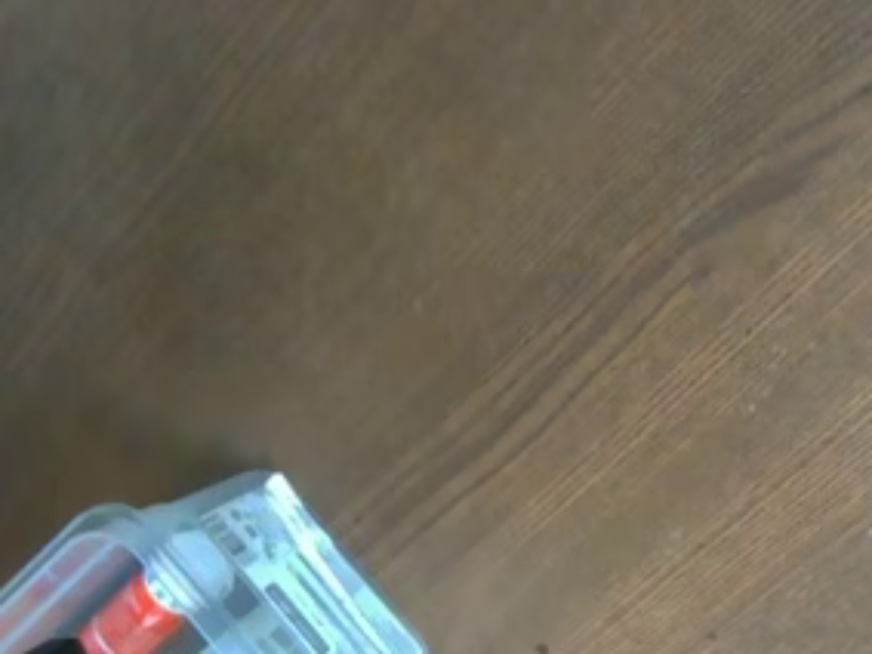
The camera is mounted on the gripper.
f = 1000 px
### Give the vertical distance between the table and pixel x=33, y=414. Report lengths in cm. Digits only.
0.0

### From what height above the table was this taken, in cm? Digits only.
35.7

